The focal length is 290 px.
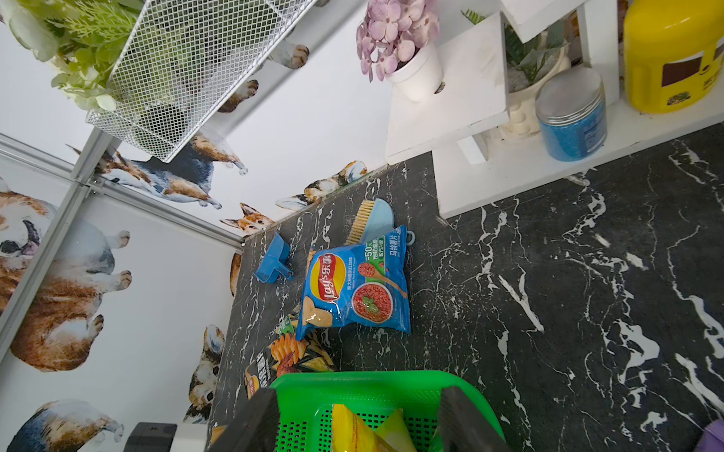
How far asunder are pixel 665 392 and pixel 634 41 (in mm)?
310

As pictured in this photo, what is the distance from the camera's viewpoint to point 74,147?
64.7 centimetres

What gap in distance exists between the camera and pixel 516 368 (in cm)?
34.6

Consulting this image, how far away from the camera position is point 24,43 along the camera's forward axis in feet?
0.888

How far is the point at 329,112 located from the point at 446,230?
0.995ft

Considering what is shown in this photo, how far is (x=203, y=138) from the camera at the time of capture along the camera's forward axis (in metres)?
0.624

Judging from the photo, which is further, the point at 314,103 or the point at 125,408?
the point at 125,408

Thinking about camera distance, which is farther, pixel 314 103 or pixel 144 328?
pixel 144 328

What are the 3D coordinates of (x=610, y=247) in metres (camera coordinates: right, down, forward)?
(0.284, 0.023, 0.334)

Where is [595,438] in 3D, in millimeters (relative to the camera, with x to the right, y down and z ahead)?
(231, 196, 282)

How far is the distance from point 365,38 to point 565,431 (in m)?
0.449

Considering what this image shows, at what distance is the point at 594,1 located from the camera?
0.912 ft

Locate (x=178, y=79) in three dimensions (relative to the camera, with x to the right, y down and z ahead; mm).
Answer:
(-222, -165, 352)

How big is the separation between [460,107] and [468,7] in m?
0.171

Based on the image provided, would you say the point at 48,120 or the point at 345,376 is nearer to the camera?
the point at 345,376

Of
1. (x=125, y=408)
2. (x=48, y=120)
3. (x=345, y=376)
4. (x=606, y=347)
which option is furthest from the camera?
(x=125, y=408)

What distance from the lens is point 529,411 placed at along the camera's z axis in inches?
12.70

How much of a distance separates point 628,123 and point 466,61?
0.679ft

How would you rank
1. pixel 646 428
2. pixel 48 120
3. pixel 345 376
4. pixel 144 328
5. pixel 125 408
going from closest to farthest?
pixel 646 428 → pixel 345 376 → pixel 48 120 → pixel 125 408 → pixel 144 328

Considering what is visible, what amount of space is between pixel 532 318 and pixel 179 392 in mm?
843

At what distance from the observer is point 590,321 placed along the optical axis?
1.048ft

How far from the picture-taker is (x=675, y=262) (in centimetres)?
29.6

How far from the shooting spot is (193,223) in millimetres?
876
